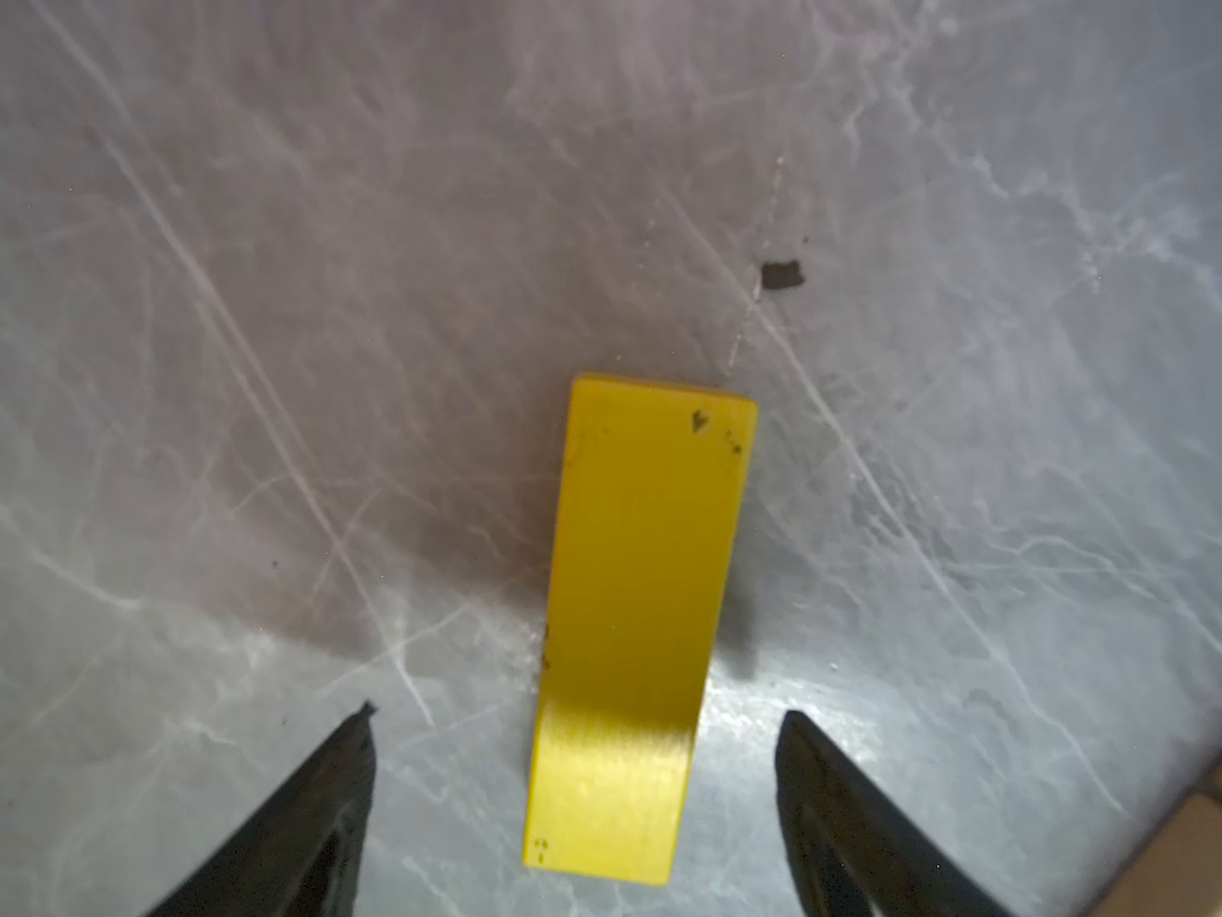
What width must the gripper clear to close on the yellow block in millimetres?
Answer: 29
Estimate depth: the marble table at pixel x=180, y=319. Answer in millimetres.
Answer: 94
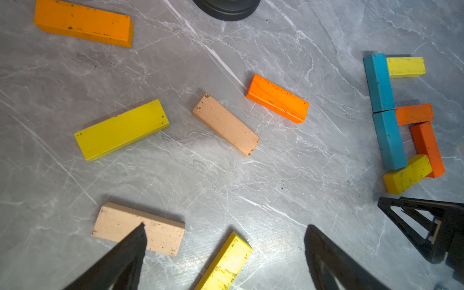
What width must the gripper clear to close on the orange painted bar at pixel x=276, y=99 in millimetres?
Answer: 32
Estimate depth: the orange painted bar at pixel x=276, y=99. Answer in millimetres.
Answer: 220
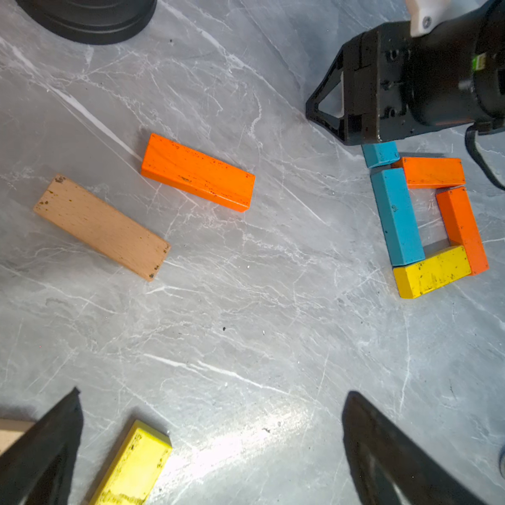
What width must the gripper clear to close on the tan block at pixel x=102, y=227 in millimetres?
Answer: 30
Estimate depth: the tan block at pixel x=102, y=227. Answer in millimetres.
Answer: 193
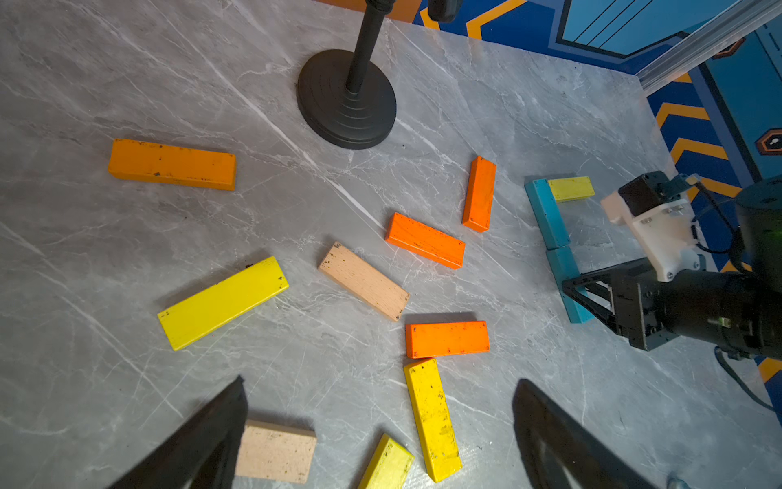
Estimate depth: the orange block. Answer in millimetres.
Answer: 229
